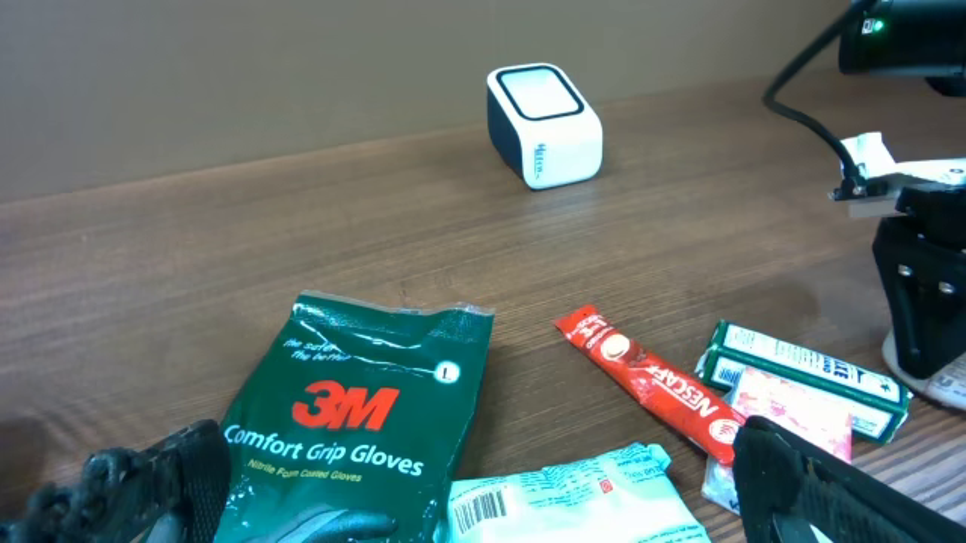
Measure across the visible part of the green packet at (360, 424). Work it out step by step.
Physical size ~ 13.2 cm
Endpoints: (227, 414), (467, 433)
Size in the image = sqrt((467 - 227)**2 + (433 - 414)**2) = 241 px
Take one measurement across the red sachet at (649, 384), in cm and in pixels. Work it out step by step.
Physical size ~ 2.8 cm
Endpoints: (637, 401), (666, 362)
Size in the image = sqrt((666 - 637)**2 + (401 - 362)**2) = 49 px
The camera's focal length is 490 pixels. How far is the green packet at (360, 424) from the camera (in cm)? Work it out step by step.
Distance = focal length * physical size / size in the image = 490 * 13.2 / 241 = 26.8 cm
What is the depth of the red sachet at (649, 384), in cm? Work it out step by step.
Distance = focal length * physical size / size in the image = 490 * 2.8 / 49 = 28.0 cm
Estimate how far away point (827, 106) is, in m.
0.66
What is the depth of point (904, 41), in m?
0.24
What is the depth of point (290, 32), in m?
0.50
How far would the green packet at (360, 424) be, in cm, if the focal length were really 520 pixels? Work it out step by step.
Distance = focal length * physical size / size in the image = 520 * 13.2 / 241 = 28.5 cm
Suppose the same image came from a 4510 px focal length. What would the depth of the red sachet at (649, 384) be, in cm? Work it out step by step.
Distance = focal length * physical size / size in the image = 4510 * 2.8 / 49 = 257.7 cm
